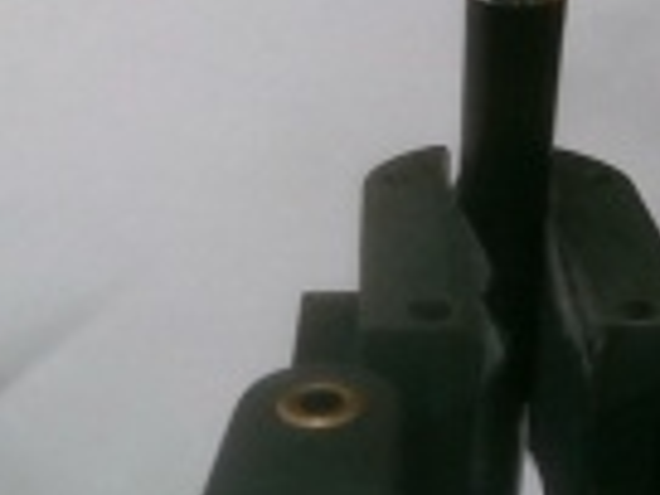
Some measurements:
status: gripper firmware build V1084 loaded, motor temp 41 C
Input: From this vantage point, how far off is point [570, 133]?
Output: About 42.9 centimetres
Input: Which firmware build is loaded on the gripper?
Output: V1084
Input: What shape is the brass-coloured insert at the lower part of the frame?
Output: A round ring
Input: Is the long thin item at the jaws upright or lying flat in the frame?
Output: Upright
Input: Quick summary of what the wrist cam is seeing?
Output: A blurry close-up of dark gripper jaws around a black cylindrical rod, against a plain pale grey background.
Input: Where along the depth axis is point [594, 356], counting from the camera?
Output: About 7.5 centimetres
